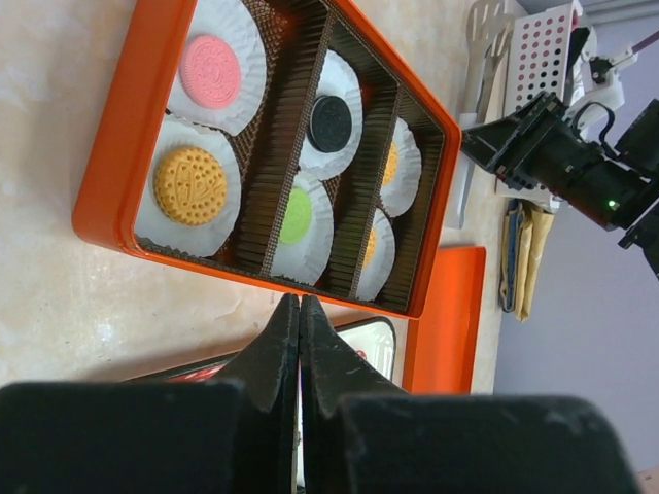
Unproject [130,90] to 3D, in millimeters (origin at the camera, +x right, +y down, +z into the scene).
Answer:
(-102, -80, 220)

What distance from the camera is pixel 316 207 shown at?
369 millimetres

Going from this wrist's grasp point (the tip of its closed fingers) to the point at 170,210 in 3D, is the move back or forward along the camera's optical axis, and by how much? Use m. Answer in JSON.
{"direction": "forward", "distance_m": 0.111}

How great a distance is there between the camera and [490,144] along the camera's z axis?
0.53 m

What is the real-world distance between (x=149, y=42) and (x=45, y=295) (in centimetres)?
14.2

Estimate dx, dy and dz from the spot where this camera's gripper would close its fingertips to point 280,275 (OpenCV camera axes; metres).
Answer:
(-0.027, 0.002, 0.187)

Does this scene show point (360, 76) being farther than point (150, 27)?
Yes

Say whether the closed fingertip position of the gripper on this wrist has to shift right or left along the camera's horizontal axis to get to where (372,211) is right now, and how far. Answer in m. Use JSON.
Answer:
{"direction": "right", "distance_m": 0.045}

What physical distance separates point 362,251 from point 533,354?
2.211 ft

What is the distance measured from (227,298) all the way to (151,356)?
6.7 centimetres

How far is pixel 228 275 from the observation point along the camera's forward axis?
0.25 m

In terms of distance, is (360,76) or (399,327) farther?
(399,327)

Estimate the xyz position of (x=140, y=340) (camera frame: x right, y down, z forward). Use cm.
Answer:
(-11.9, 5.8, 27.1)

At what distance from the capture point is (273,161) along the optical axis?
0.980ft

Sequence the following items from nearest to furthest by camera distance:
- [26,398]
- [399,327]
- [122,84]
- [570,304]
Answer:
1. [26,398]
2. [122,84]
3. [399,327]
4. [570,304]

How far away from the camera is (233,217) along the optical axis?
0.30 meters

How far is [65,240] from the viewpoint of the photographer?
8.97 inches

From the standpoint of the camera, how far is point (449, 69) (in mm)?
556

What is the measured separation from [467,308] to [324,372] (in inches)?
25.98

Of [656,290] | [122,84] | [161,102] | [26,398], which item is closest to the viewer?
[26,398]

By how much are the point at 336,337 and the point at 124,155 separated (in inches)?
6.24

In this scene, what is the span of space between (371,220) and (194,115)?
171 millimetres

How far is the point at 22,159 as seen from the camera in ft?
0.68

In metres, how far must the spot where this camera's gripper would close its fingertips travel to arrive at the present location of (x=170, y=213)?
0.15

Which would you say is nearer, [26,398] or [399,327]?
[26,398]

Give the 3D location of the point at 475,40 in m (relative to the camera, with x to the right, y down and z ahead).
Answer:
(0.192, -0.274, 0.601)

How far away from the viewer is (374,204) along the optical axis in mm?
376
